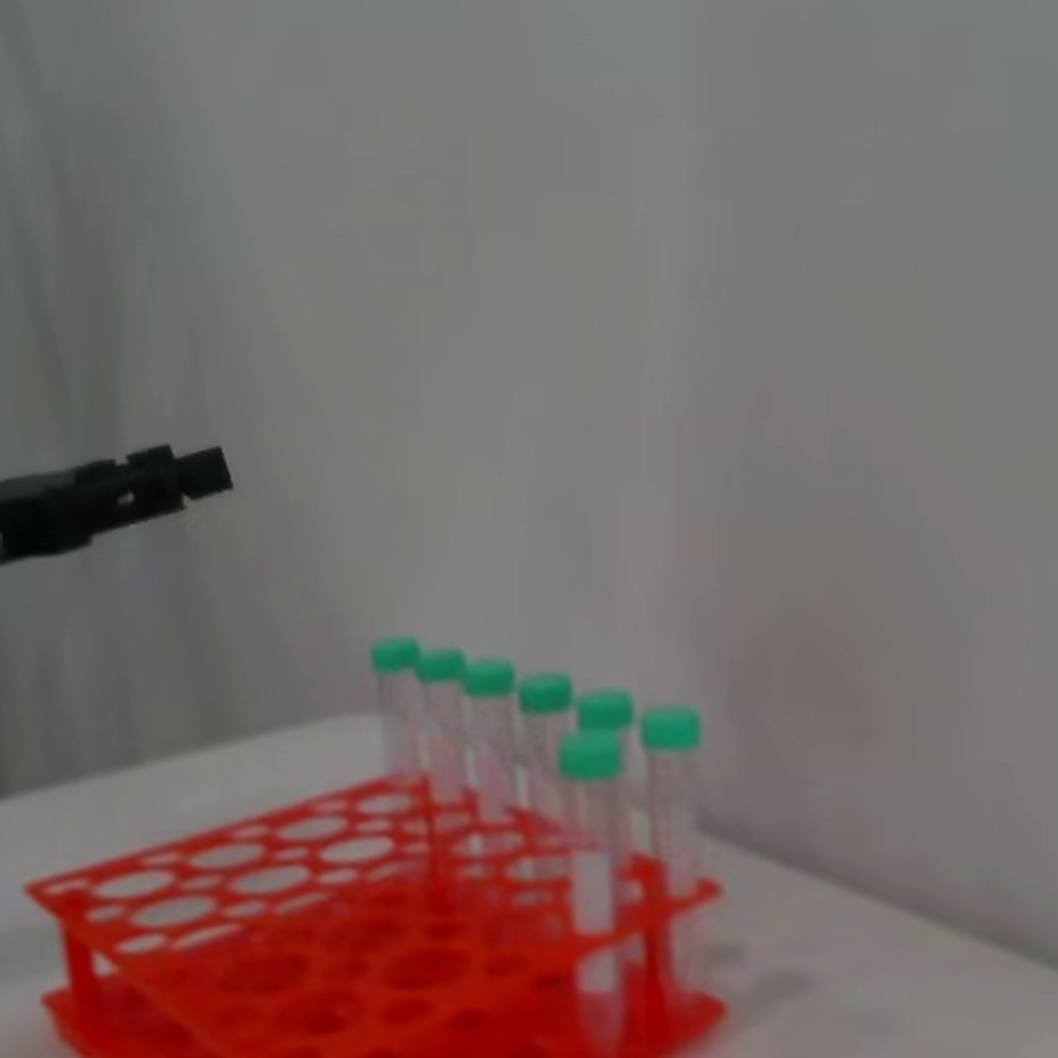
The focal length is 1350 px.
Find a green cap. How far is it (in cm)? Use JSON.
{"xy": [588, 758], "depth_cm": 45.5}
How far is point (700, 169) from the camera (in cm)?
66.9
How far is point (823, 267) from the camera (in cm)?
61.9
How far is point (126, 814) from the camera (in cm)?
76.3
